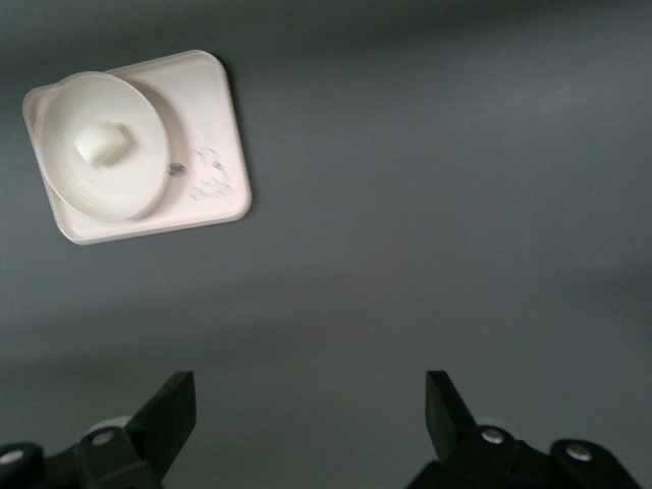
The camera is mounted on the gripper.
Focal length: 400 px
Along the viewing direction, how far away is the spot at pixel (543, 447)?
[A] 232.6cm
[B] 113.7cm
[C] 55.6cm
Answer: C
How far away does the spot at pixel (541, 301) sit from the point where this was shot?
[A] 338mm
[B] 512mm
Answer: B
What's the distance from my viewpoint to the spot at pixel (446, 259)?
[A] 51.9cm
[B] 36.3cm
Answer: A
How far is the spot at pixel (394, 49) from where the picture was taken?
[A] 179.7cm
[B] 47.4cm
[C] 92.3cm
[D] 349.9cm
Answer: B
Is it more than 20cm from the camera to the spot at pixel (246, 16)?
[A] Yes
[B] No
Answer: A
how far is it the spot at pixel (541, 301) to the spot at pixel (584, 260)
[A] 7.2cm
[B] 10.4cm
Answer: A
